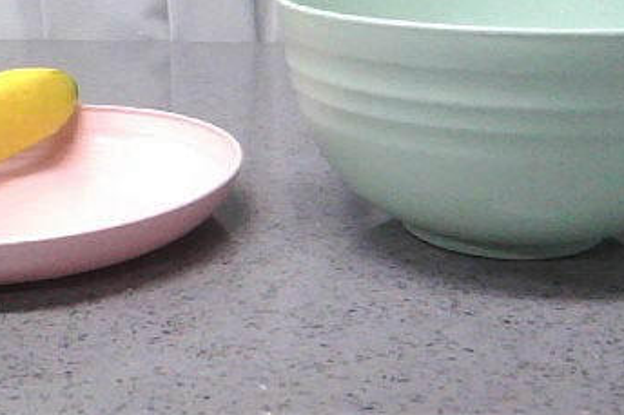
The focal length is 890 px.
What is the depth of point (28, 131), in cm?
42.7
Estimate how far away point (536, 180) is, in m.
0.293
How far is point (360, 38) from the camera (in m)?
0.295
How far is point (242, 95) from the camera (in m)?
0.854
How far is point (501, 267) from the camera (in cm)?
35.1
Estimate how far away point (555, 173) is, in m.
0.290
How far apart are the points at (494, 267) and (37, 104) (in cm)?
23.3
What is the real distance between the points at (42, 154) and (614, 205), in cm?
29.1
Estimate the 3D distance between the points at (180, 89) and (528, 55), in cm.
61.7
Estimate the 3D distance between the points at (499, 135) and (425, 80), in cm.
3.0
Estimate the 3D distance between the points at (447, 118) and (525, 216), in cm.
4.6
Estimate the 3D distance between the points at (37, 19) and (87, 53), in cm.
5.6
